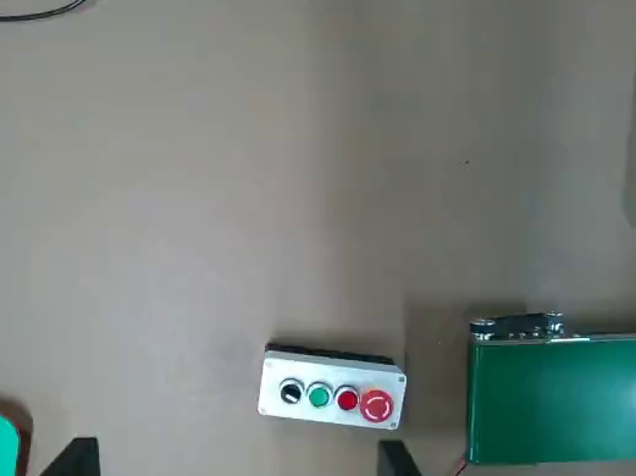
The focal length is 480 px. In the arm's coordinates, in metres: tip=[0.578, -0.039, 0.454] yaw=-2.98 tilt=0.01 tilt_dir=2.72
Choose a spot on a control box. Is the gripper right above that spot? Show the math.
Control box: pixel (309, 385)
Where the gripper would land: (262, 285)
Error right in the picture ≈ 0.056 m
Error up in the picture ≈ -0.111 m
Picture right, in the arm's axes = (cos(yaw), sin(yaw)) = (cos(-2.98), sin(-2.98)) = (-0.987, -0.161)
Picture up, in the arm's axes = (-sin(yaw), cos(yaw)) = (0.161, -0.987)
Move = error right * picture right + error up * picture up = 0.056 * (-0.987, -0.161) + (-0.111) * (0.161, -0.987) = (-0.073, 0.101) m
New position = tip + move = (0.578, -0.039) + (-0.073, 0.101) = (0.505, 0.062) m
Length of the move = sqrt((-0.073)^2 + 0.101^2) = 0.125 m
Lined up (within 0.02 m)? 0.125 >= 0.02, so no
